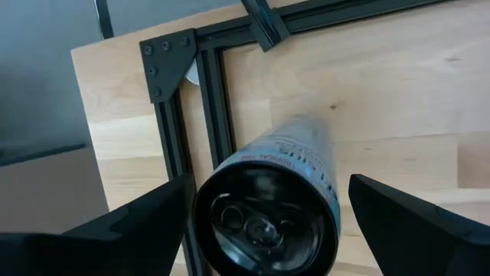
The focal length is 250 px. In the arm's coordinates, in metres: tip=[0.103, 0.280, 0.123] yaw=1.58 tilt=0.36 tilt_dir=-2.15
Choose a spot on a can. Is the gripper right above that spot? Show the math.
Can: at (266, 211)
Spot straight below the gripper: (270, 183)
Gap right in the image ≈ 0.003 m
Gap up in the image ≈ -0.003 m
Image right, in the arm's axes = (cos(yaw), sin(yaw)) = (cos(1.58), sin(1.58)) = (-0.009, 1.000)
Image up, in the arm's axes = (-sin(yaw), cos(yaw)) = (-1.000, -0.009)
Move = gap right × image right + gap up × image up = 0.003 × (-0.009, 1.000) + (-0.003) × (-1.000, -0.009) = (0.003, 0.003) m
New position = tip + move = (0.103, 0.280) + (0.003, 0.003) = (0.106, 0.283) m
Length of the move = √(0.003² + 0.003²) = 0.004 m
Lined up (within 0.02 m)? 0.004 < 0.02, so yes
